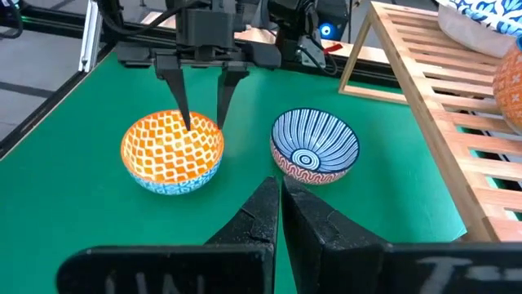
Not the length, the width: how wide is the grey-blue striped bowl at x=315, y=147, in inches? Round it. 5 inches
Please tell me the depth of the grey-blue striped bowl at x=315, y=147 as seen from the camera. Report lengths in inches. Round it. 16 inches
